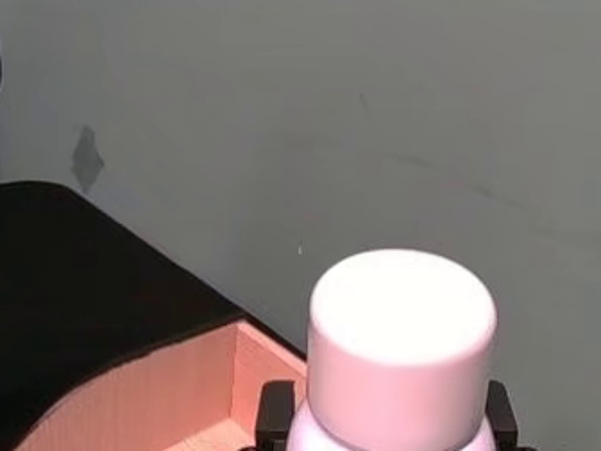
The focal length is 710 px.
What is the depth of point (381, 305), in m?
0.12
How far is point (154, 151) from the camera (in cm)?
67.1
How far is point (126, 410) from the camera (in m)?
0.29
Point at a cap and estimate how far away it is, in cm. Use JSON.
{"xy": [401, 321], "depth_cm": 12.1}
